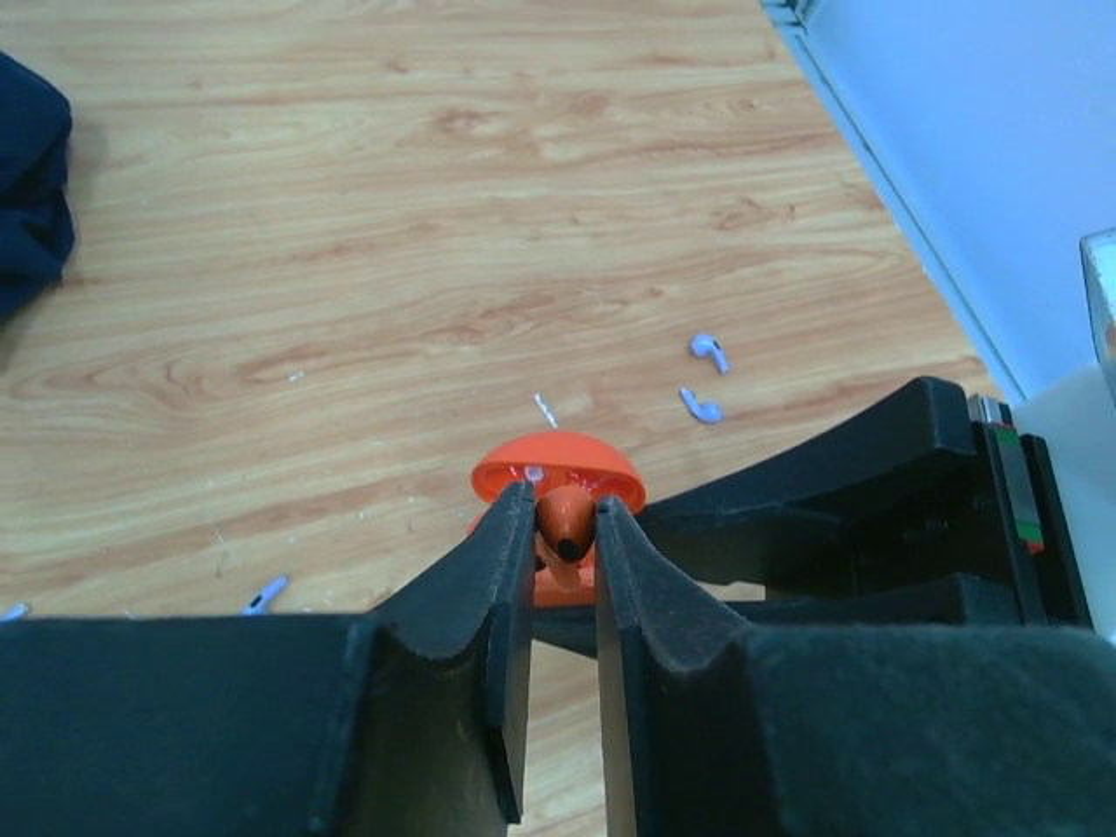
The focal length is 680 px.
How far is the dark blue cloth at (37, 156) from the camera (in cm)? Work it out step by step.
True size ≈ 13.0 cm
Edges: (37, 75), (37, 293)
Size in pixels = 293 − 75 = 218 px
Depth = focal length × true size ÷ size in pixels = 680 × 13.0 ÷ 218 = 40.6 cm
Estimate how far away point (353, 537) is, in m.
0.384
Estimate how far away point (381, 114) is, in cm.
52.3
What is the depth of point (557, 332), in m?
0.475
